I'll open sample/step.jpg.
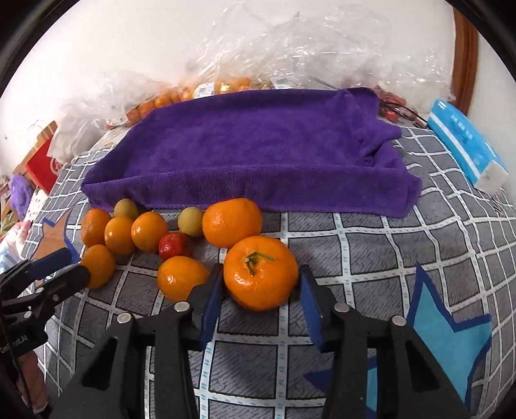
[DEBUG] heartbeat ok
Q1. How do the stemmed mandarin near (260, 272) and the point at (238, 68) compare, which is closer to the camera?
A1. The stemmed mandarin near (260, 272)

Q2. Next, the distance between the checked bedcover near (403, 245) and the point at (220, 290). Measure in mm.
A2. 135 mm

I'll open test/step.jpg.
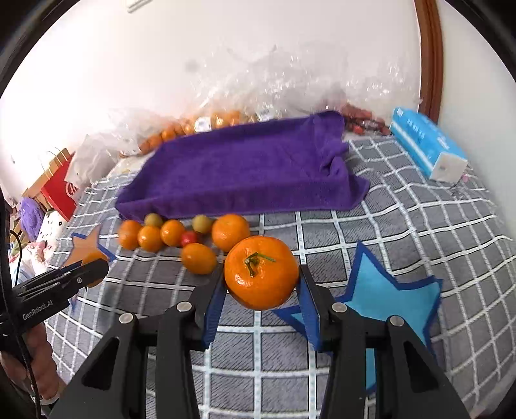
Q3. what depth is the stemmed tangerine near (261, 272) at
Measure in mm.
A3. 95 mm

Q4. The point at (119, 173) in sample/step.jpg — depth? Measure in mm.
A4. 202 mm

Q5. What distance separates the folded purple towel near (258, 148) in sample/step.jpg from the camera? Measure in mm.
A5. 209 mm

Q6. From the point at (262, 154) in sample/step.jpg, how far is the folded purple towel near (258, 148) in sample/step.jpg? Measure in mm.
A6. 12 mm

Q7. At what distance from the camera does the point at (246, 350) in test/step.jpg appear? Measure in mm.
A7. 135 mm

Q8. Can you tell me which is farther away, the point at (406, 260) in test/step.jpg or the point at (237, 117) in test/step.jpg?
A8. The point at (237, 117) in test/step.jpg

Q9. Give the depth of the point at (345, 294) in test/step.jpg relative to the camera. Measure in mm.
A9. 155 mm

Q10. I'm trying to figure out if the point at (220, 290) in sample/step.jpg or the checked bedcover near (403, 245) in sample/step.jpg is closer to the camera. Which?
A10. The point at (220, 290) in sample/step.jpg

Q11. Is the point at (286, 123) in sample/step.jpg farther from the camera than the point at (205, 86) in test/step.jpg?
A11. No

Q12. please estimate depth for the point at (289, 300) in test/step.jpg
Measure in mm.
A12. 160 mm

